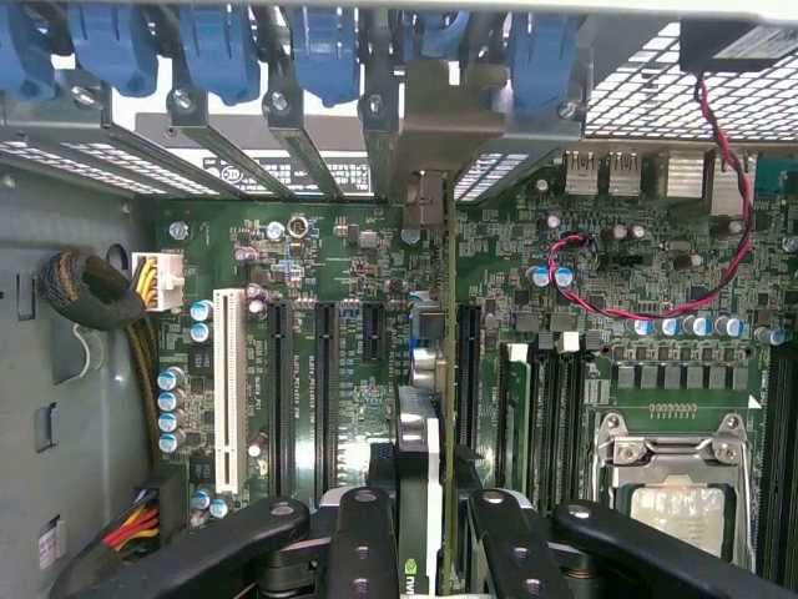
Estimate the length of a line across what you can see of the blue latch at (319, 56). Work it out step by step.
Physical size ≈ 1.1 cm
Edge pixels: (295, 59), (356, 52)
Apparent size = sqrt((356 - 295)^2 + (59 - 52)^2) = 61 px
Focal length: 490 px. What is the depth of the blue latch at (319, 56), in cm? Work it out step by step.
Distance from the camera = focal length * physical size / apparent size = 490 * 1.1 / 61 = 8.8 cm
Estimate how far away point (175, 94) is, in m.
0.102
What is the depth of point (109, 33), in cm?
8.8
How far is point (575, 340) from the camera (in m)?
0.202
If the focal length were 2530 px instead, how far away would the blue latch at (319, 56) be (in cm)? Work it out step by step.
Distance from the camera = focal length * physical size / apparent size = 2530 * 1.1 / 61 = 45.6 cm
